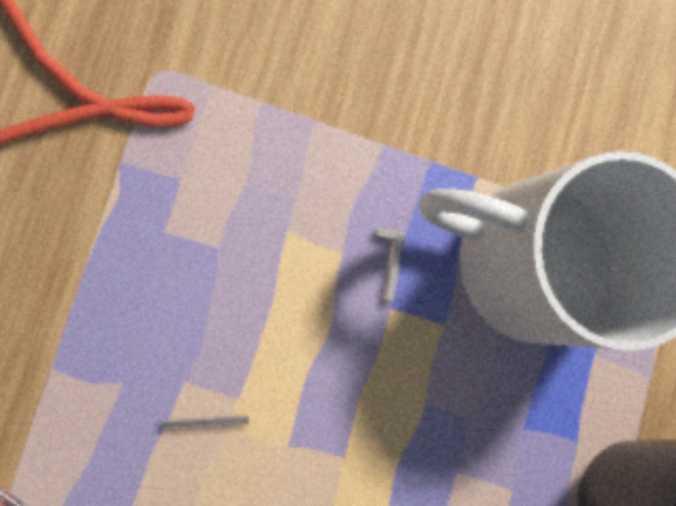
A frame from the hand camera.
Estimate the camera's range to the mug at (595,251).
42 cm

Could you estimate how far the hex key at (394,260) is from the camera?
39 cm

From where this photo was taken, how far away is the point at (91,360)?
36 cm

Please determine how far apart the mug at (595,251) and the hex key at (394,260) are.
10 cm

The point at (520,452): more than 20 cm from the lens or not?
Yes

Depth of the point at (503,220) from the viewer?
34 cm

